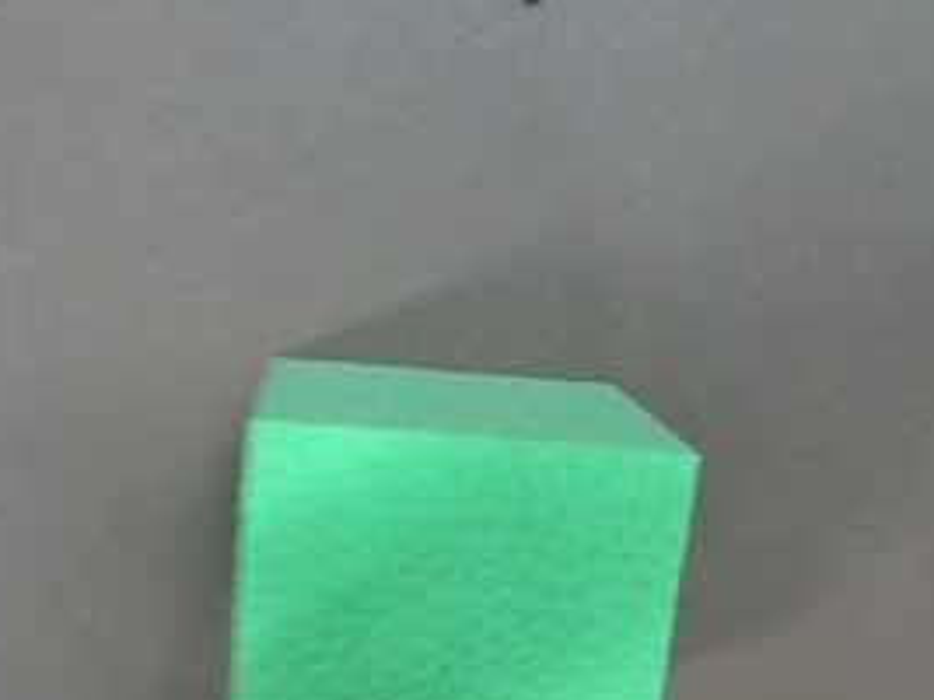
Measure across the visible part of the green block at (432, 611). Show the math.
Physical size ≈ 5.3 cm
Endpoints: (237, 596), (669, 630)
Size in the image = √((669 - 237)² + (630 - 596)²) = 433 px
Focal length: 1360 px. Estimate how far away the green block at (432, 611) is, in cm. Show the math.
Distance from the camera = focal length · physical size / size in the image = 1360 · 5.3 / 433 = 16.6 cm
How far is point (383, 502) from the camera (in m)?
0.16
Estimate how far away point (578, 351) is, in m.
0.23
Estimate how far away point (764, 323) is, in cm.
23.3
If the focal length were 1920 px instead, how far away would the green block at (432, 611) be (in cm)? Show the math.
Distance from the camera = focal length · physical size / size in the image = 1920 · 5.3 / 433 = 23.5 cm
